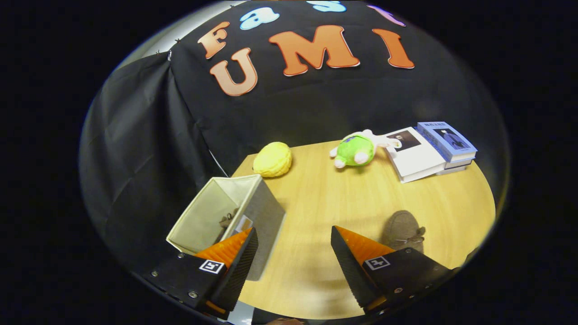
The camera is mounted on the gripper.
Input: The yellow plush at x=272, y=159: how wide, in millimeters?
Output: Maybe 148 mm.
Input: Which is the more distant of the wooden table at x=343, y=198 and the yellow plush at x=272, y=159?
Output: The more distant is the yellow plush.
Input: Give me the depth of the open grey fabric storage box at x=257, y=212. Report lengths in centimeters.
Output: Close to 29.3 cm.
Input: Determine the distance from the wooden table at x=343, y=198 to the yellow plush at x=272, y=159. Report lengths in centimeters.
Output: I'd say 29.3 cm.
